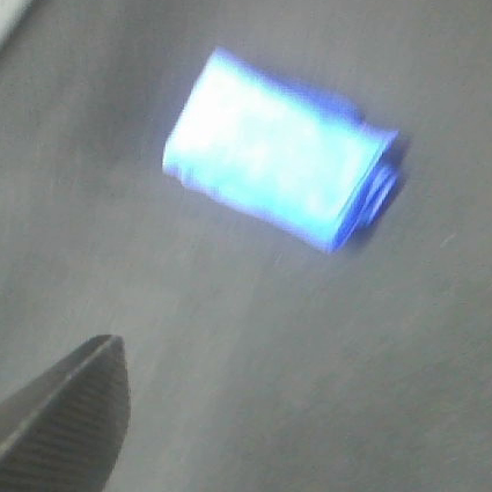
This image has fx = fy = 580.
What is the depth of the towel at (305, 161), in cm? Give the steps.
True size ≈ 20.3 cm
Endpoints: (184, 106), (388, 200)
Size in pixels = sqrt((388 - 184)^2 + (200 - 106)^2) = 225 px
Depth = focal length * true size / size in pixels = 580 * 20.3 / 225 = 52.3 cm
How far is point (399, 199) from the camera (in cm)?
49.4
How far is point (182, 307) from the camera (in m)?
0.52
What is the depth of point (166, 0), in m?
0.62
